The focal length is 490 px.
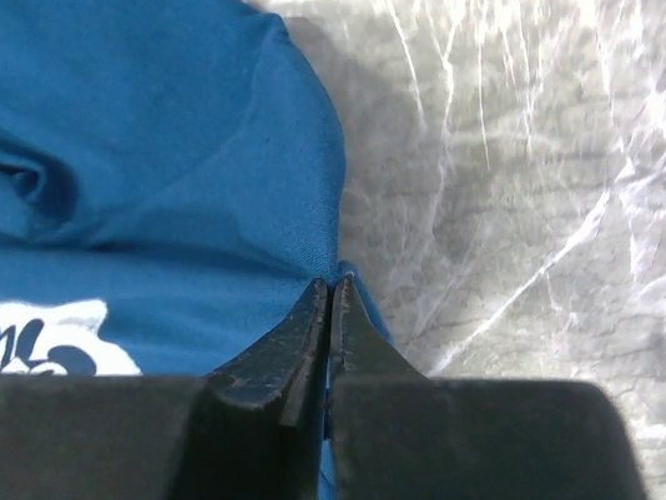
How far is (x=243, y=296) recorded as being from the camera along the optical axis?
9.51 inches

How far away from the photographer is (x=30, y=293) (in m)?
0.284

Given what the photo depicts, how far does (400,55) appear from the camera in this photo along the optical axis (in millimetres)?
204

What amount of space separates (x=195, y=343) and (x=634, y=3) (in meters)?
0.249

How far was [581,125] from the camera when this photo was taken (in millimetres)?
194

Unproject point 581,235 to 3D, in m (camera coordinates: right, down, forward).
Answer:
(0.108, -0.006, 0.208)

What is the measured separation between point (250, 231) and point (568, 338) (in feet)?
0.516

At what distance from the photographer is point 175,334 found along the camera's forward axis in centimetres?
26.4

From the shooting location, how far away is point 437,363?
0.810ft

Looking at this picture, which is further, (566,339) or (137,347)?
(137,347)

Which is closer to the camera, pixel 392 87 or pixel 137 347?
pixel 392 87

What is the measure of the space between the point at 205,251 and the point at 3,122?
13.0cm

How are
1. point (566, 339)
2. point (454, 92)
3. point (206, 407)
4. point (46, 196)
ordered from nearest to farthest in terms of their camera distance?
point (206, 407), point (454, 92), point (566, 339), point (46, 196)

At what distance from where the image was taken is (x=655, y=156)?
19.1 cm

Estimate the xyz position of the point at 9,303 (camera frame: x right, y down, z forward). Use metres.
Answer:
(-0.191, 0.032, 0.295)

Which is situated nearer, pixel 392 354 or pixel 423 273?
pixel 392 354

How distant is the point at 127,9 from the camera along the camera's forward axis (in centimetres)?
22.7

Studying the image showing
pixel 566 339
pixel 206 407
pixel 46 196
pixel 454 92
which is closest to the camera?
pixel 206 407

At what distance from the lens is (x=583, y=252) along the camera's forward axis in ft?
0.691

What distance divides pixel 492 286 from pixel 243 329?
12.2 cm

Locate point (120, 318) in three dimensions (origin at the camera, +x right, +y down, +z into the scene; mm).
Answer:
(-117, 37, 274)

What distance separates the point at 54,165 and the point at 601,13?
0.878 ft

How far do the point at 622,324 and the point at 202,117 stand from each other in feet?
0.711
